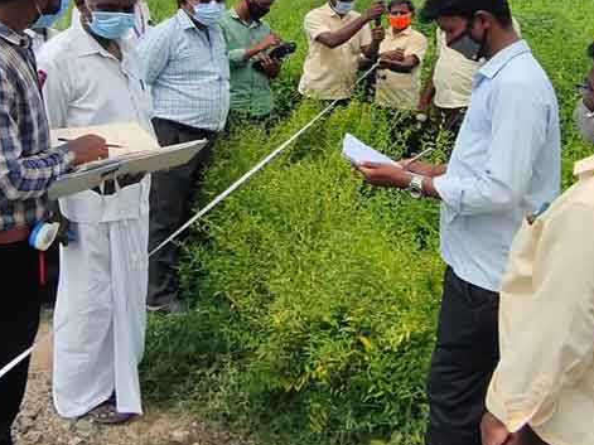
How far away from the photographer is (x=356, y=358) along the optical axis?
289cm

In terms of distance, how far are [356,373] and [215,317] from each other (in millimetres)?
1026

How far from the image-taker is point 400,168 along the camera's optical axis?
252cm

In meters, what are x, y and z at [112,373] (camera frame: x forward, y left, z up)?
(3.27, 0.84, -0.69)

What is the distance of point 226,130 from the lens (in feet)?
16.0

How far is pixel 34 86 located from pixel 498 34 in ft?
4.58

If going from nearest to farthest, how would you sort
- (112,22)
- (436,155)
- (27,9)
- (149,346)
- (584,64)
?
1. (27,9)
2. (112,22)
3. (149,346)
4. (436,155)
5. (584,64)

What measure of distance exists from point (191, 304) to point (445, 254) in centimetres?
202

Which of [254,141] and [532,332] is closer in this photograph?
[532,332]

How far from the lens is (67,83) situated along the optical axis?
293 cm

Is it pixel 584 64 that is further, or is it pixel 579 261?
pixel 584 64

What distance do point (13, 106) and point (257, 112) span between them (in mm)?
3258

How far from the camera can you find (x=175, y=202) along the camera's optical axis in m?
4.19

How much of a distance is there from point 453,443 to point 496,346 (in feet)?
1.16

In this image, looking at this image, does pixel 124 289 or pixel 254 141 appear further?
pixel 254 141

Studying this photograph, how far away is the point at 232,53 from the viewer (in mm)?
4935

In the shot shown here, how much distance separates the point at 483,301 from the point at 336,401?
1002 millimetres

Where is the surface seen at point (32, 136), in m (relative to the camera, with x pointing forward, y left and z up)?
(2.11, 0.78, 0.25)

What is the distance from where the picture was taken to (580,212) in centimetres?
150

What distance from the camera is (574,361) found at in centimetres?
157

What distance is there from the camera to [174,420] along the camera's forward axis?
10.6ft

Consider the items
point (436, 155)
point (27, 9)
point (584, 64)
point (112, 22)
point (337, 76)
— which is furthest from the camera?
point (584, 64)

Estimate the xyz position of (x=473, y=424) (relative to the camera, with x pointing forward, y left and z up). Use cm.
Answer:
(231, -56, -64)
